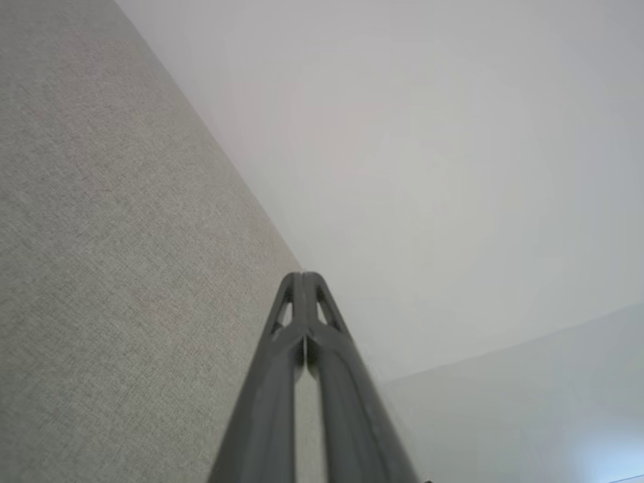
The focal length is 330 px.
**Tell me the distance from the camera to the spot at (165, 292).**
approx. 22.1 centimetres

**i need the depth for the spot at (14, 106)**
approx. 17.6 centimetres

**From where this photo was taken, how far away is the spot at (582, 85)?**
approx. 46.5 centimetres

**Please report the distance between the lens and the spot at (338, 98).**
approx. 53.0 centimetres

**Is the spot at (25, 91) less than 8.2 centimetres away from where the picture was taken?**
no

**Compute the norm of the vector from the spot at (14, 106) to the spot at (105, 223).**
approx. 8.5 centimetres

**From this vantage point, how far off is the spot at (24, 307)?**
approx. 14.5 centimetres

**Tell me the distance between the spot at (582, 85) and the spot at (24, 307).**
approx. 65.3 centimetres

